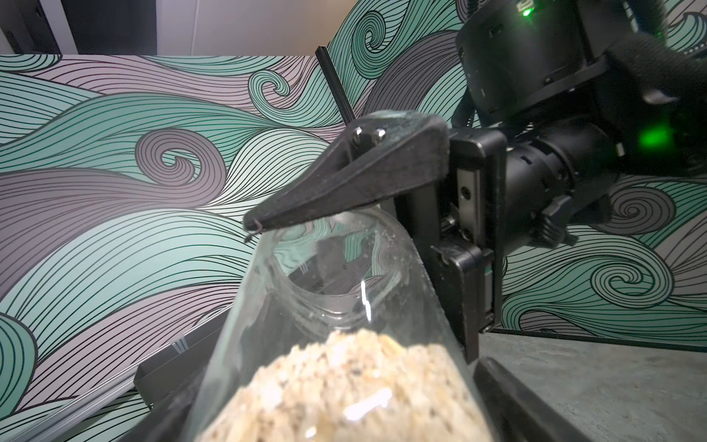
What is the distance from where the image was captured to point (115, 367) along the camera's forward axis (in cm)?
43.0

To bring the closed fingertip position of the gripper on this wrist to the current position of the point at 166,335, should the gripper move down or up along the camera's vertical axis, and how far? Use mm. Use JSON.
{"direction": "down", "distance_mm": 146}

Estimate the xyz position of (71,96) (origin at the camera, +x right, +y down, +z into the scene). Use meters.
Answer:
(-0.520, -0.227, 0.464)

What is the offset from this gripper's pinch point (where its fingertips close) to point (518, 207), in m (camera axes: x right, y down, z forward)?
(0.078, -0.058, 0.019)

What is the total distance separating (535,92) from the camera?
0.13 m

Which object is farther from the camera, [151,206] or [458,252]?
[151,206]

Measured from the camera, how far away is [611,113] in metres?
0.13

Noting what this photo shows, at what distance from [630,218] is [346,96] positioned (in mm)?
765

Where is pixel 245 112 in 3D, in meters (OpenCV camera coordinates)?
(-0.271, -0.278, 0.651)

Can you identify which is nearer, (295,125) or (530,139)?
(530,139)

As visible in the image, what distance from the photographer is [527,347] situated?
1.899 feet

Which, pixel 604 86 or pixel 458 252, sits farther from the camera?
pixel 604 86

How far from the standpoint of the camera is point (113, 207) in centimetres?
46.6

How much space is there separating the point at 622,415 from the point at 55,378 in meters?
0.89

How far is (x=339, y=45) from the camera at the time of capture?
0.78m

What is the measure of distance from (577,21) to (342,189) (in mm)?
144

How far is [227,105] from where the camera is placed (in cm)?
62.6

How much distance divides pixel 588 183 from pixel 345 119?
2.605 ft

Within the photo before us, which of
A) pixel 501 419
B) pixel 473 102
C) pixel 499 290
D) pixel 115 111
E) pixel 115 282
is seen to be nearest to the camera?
pixel 501 419

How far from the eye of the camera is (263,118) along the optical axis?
67.6 centimetres

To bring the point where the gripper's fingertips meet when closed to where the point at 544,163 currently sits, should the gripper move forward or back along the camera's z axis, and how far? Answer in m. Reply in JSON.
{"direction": "forward", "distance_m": 0.023}

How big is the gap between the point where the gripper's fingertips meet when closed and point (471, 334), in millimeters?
66

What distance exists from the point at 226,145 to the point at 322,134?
29.0 cm

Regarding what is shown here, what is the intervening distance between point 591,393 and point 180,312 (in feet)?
2.54

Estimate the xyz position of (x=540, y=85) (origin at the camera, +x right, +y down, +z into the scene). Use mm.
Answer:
(103, -70, 132)

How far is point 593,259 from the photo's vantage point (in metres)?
0.54

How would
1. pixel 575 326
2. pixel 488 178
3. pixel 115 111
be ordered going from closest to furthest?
pixel 488 178 < pixel 115 111 < pixel 575 326
